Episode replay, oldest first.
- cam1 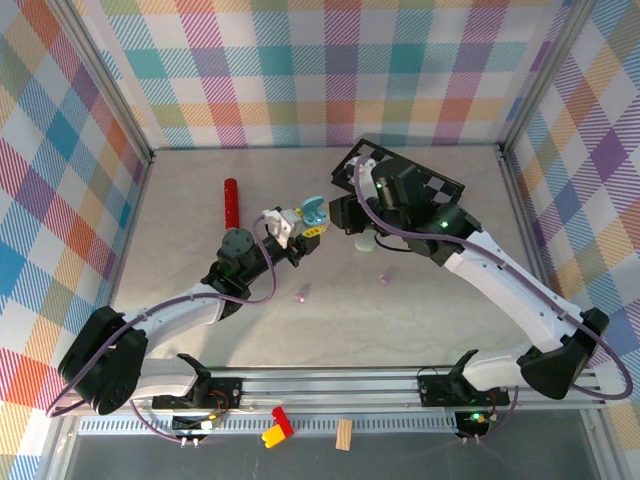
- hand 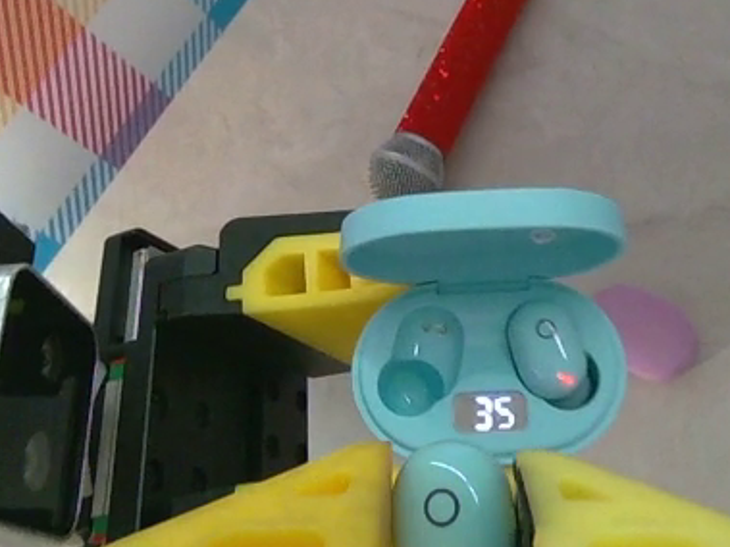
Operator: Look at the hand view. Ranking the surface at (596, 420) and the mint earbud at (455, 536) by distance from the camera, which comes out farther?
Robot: The surface at (596, 420)
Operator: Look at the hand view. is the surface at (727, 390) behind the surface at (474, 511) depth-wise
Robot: Yes
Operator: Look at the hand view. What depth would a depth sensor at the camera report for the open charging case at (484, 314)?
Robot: 16.8 centimeters
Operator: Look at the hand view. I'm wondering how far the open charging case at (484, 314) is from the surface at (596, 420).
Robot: 3.2 centimeters
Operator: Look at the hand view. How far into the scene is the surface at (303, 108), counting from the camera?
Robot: 61.2 centimeters
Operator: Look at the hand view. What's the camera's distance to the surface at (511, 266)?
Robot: 16.2 centimeters
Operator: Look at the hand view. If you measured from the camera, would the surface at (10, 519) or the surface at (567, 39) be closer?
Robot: The surface at (10, 519)
